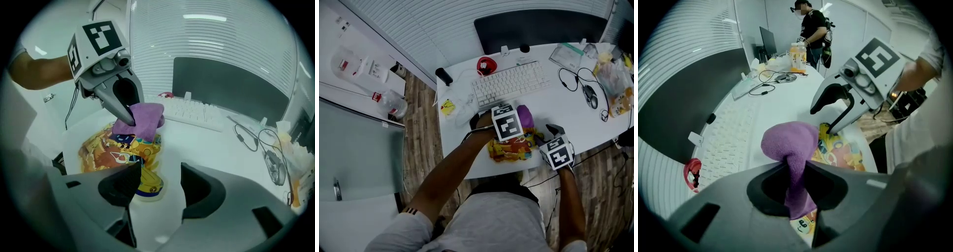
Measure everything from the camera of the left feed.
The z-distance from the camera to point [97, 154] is 0.14 meters.
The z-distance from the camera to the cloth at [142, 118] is 0.12 meters.
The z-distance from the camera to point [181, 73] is 0.37 meters.
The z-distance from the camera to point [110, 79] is 0.10 meters.
